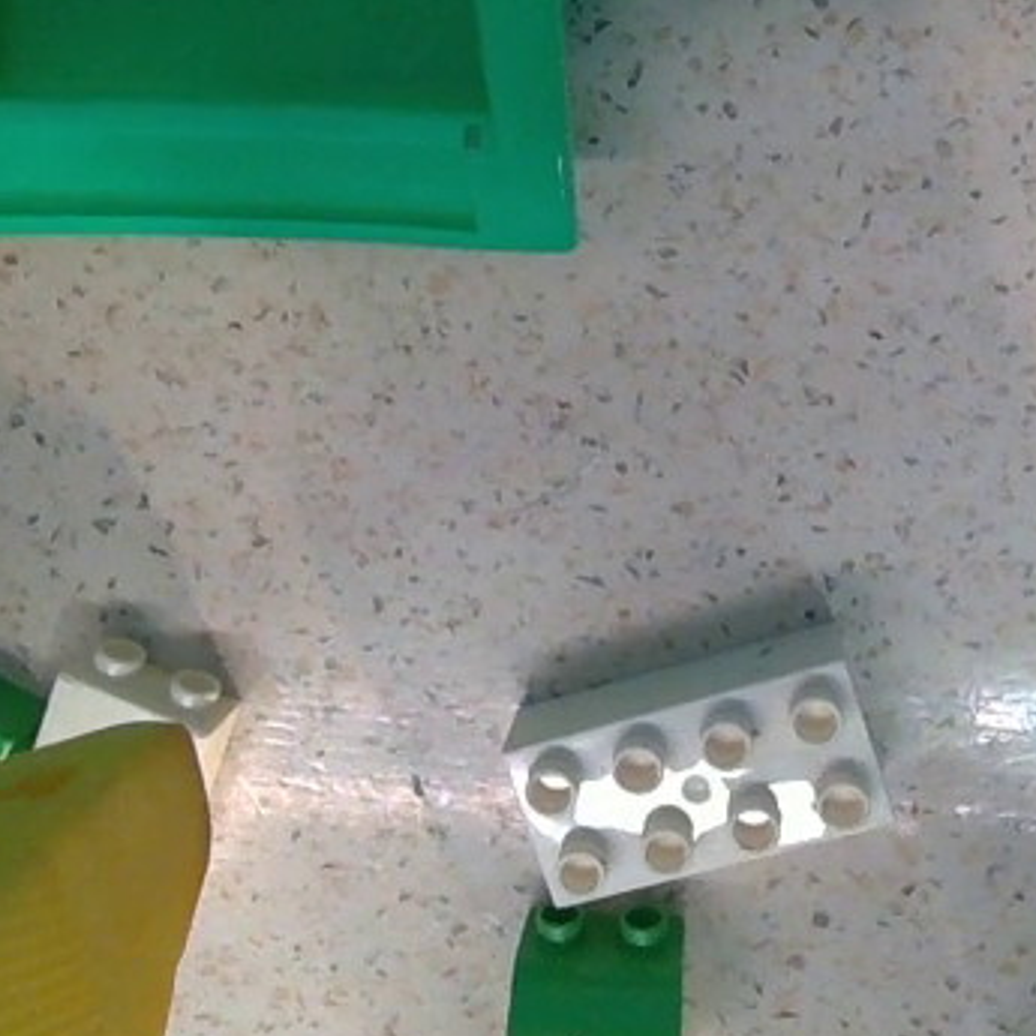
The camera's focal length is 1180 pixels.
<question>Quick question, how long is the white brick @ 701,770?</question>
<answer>0.062 m.</answer>
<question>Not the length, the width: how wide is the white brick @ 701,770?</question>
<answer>0.035 m.</answer>
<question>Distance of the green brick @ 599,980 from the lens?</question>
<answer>0.216 m.</answer>
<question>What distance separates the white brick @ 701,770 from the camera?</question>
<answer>0.206 m.</answer>
